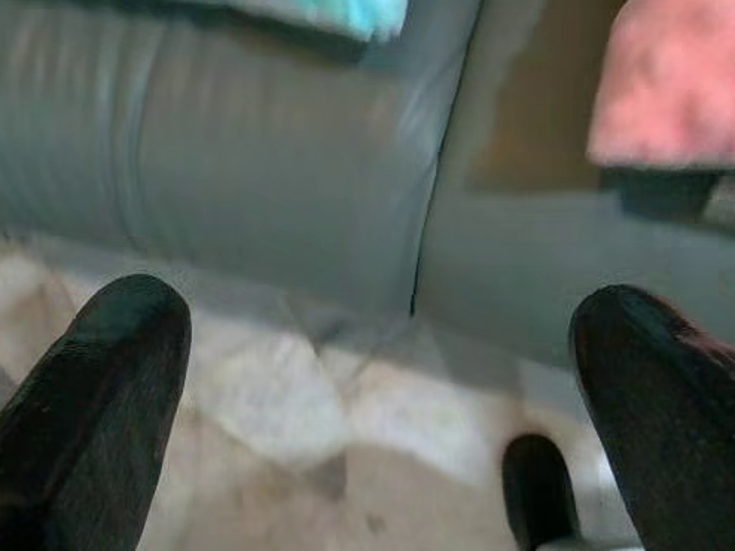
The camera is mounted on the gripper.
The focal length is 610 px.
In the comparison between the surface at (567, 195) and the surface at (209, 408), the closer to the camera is the surface at (567, 195).
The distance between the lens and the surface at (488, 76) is 0.290 meters.
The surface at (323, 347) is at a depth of 0.712 meters.
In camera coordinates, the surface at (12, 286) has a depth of 0.810 meters.
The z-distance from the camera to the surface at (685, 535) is 0.073 meters.
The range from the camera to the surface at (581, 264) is 0.282 meters.
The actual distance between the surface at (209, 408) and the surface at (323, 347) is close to 0.158 meters.
